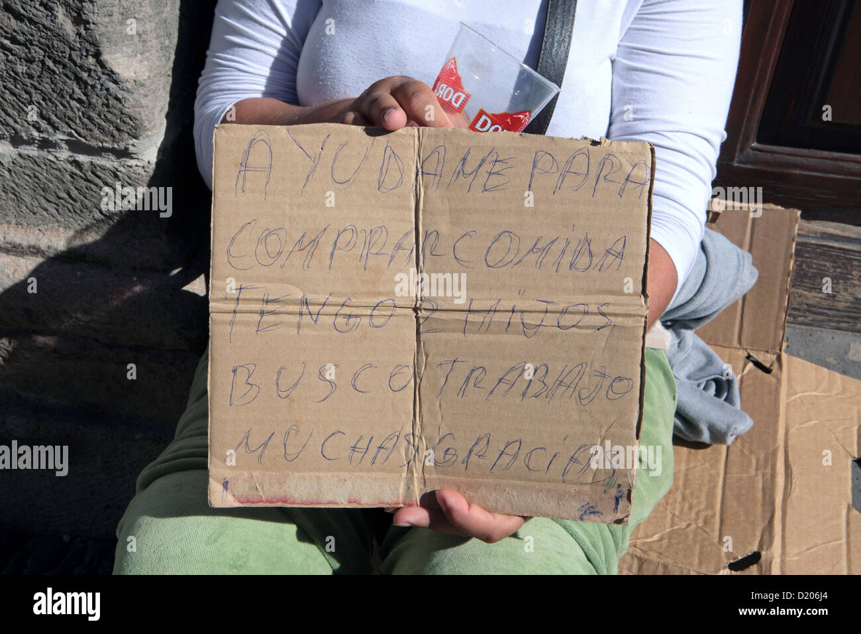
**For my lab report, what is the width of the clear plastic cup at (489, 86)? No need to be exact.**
The clear plastic cup at (489, 86): about 9 centimetres.

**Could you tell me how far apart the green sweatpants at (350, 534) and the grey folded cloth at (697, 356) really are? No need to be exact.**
Straight line: 48 centimetres.

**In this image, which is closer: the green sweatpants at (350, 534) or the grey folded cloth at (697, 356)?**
The green sweatpants is closer.

